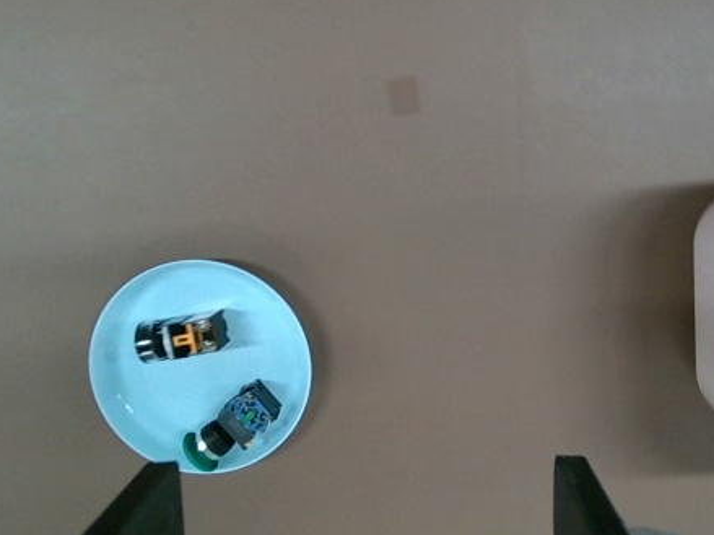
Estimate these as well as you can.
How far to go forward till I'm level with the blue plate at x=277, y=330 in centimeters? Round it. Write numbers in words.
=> Thirty-seven centimetres
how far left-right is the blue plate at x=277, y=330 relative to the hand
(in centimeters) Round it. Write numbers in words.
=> Left ten centimetres
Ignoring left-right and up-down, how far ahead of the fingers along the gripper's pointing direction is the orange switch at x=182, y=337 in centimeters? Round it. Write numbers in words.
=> Thirty-three centimetres
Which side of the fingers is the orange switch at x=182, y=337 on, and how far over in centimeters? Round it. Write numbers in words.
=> Left seventeen centimetres
